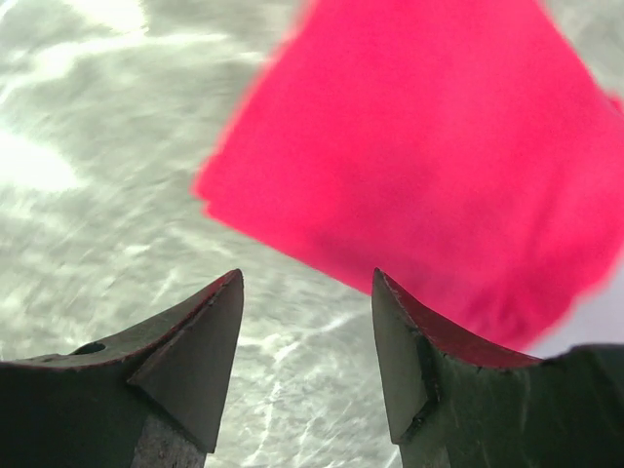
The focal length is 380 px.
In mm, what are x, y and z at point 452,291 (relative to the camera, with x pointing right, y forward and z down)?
(85, 243, 37)

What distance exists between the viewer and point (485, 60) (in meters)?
0.198

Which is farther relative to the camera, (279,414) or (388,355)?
(279,414)

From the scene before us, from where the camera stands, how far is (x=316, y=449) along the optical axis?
315 millimetres

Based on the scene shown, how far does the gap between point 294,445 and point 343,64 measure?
11.13 inches

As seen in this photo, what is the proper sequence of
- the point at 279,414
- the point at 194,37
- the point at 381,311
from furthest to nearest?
the point at 279,414 → the point at 194,37 → the point at 381,311

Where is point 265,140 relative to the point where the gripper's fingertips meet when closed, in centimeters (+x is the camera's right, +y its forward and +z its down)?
(-2.3, 5.5, -6.7)

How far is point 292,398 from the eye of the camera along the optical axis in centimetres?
29.0

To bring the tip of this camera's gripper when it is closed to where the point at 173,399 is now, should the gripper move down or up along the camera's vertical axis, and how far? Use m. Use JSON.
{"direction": "down", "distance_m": 0.017}

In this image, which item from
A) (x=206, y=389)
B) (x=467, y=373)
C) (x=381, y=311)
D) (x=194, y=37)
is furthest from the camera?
(x=194, y=37)

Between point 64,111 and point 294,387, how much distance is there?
0.753 feet

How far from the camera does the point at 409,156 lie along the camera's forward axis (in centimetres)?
20.5

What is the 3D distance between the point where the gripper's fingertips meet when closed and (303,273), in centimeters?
10.5

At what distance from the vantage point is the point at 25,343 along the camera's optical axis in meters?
0.229

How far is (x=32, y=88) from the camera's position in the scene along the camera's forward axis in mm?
185

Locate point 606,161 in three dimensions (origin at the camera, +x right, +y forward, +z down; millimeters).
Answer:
(178, 235, -44)

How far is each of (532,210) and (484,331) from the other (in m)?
0.088

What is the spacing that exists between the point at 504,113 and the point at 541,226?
8.1 cm

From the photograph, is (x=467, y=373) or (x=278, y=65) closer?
(x=467, y=373)

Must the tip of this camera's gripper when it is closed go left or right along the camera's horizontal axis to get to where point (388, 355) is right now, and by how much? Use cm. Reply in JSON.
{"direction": "right", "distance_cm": 2.6}

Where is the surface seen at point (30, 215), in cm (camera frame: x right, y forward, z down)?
(-15.6, 20.5, -0.9)

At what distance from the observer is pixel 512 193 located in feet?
0.755

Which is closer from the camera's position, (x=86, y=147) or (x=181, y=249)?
(x=86, y=147)

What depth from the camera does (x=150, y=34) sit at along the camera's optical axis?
0.188m

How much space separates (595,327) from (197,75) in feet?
1.102

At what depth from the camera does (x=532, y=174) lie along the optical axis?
0.229m

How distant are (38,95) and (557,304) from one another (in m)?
0.330
